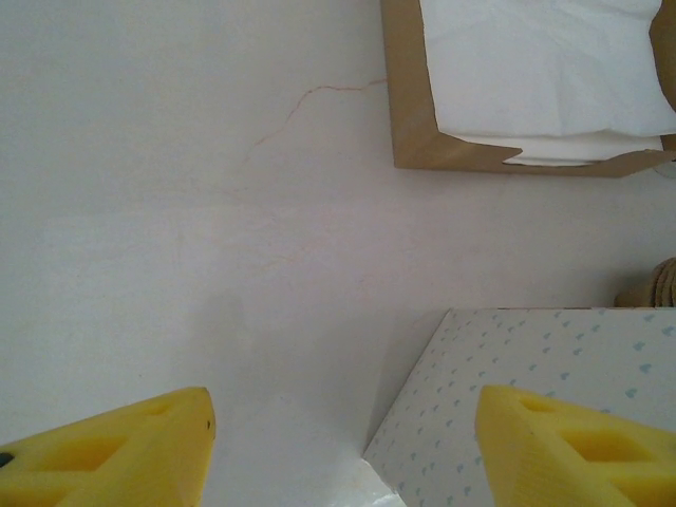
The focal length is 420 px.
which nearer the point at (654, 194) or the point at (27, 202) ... The point at (27, 202)
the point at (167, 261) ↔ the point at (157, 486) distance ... 181 millimeters
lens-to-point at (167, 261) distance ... 234 millimeters
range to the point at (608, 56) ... 297 millimeters
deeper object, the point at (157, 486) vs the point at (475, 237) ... The point at (475, 237)
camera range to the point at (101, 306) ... 221 millimeters
